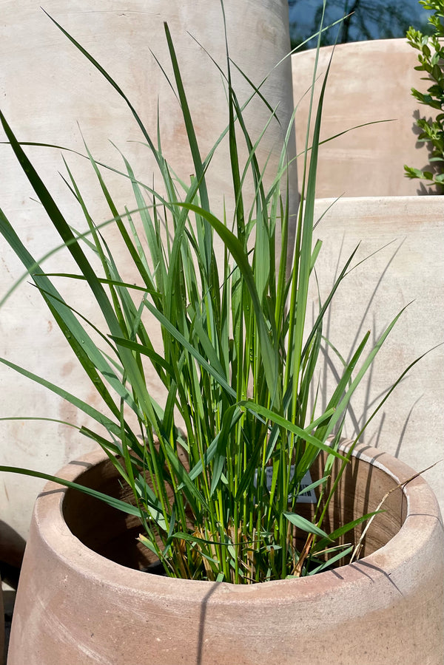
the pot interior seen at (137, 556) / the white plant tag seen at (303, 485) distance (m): 0.204
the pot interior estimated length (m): 0.346
